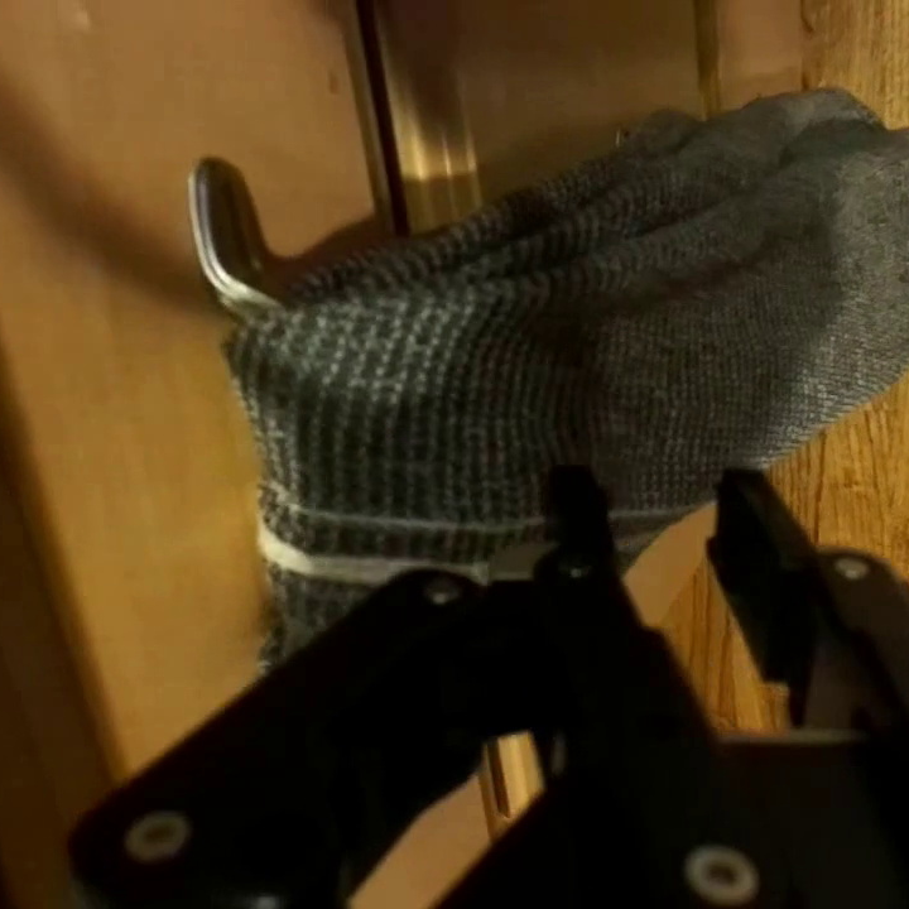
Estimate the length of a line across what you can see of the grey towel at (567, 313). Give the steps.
Physical size ~ 9.1 cm
Opposite edges: (513, 195), (666, 525)
Size in pixels = sqrt((666 - 513)**2 + (525 - 195)**2) = 364 px
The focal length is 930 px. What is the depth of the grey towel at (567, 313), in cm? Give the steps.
Depth = focal length * physical size / size in pixels = 930 * 9.1 / 364 = 23.2 cm
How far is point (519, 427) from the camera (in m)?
0.19
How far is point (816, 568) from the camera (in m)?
0.13
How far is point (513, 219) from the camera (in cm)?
22.3
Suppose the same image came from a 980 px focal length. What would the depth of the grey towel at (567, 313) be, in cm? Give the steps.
Depth = focal length * physical size / size in pixels = 980 * 9.1 / 364 = 24.5 cm
